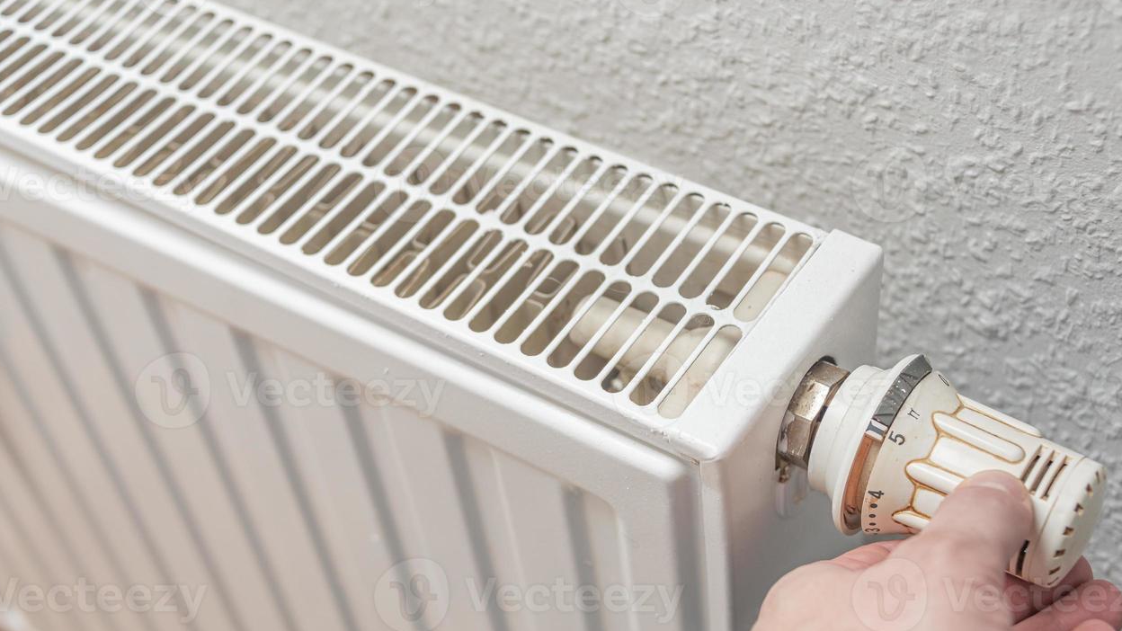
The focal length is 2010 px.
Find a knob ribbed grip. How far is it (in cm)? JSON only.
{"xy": [942, 449], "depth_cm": 54.9}
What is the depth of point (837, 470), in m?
0.561
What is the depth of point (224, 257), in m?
0.637
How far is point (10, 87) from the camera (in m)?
0.691
